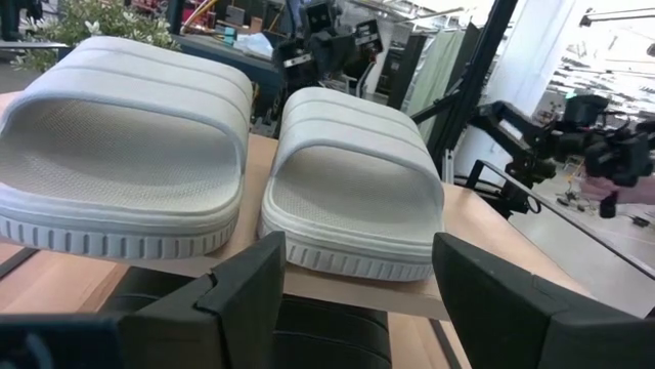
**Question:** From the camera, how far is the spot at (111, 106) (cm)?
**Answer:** The spot at (111, 106) sits about 15.1 cm away.

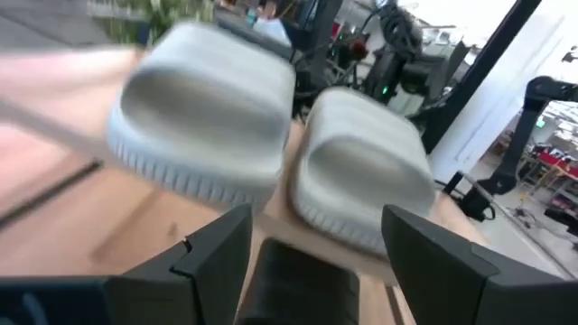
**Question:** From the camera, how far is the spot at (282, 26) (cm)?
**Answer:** The spot at (282, 26) sits about 125.0 cm away.

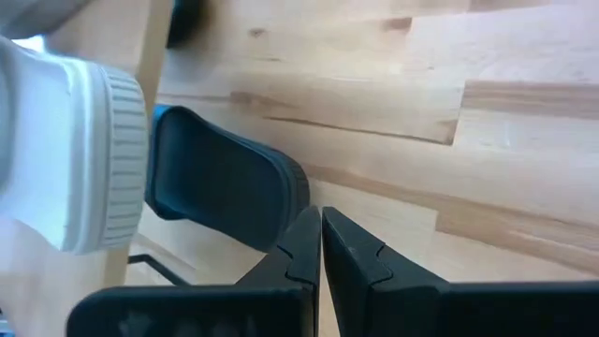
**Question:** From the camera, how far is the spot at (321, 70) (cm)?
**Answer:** The spot at (321, 70) sits about 26.0 cm away.

